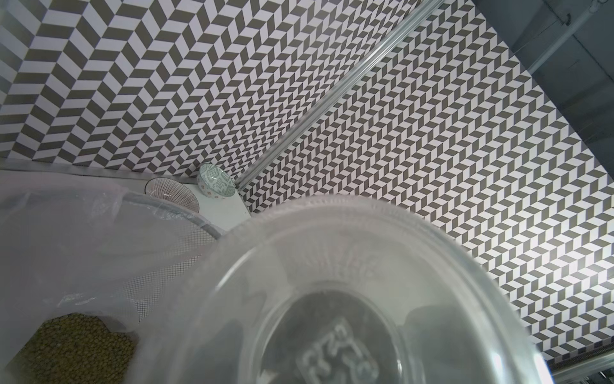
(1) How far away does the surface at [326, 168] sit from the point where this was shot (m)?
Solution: Approx. 0.756 m.
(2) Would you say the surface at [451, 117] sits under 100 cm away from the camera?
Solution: Yes.
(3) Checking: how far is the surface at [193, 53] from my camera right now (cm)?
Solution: Approx. 39.4 cm.
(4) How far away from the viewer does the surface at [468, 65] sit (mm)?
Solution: Approx. 613 mm.
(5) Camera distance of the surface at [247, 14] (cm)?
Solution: Approx. 39.4 cm.
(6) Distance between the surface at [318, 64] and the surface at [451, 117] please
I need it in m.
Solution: Approx. 0.410 m.
